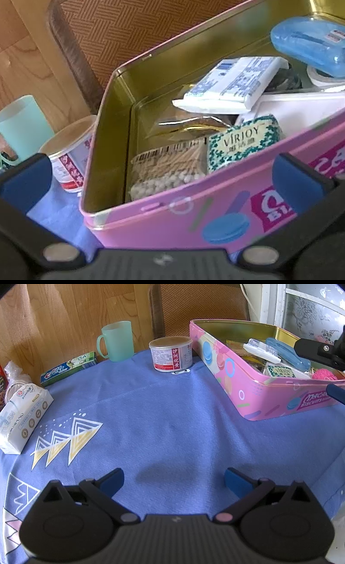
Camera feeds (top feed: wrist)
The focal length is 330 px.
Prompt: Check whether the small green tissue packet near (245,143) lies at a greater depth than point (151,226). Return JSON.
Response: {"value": true}

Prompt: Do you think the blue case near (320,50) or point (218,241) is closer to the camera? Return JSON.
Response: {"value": "point (218,241)"}

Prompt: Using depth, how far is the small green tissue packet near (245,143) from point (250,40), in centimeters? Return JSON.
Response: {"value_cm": 25.4}

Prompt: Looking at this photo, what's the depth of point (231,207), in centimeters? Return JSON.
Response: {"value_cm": 18.6}

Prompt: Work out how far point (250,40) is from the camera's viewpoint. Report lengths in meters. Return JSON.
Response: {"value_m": 0.443}

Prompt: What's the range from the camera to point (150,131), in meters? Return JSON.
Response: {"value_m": 0.354}

